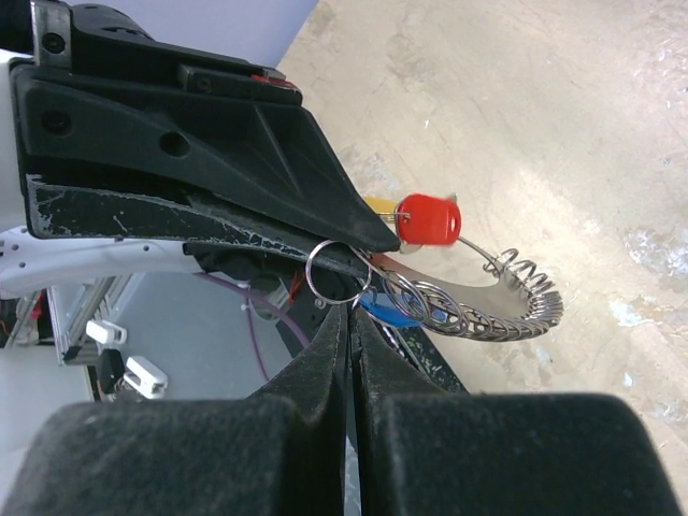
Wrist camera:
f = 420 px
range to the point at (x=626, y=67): 33.1 cm
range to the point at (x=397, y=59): 48.2 cm
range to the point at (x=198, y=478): 3.0 cm
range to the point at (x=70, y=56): 13.3 cm
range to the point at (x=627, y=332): 30.9 cm
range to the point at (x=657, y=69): 31.8 cm
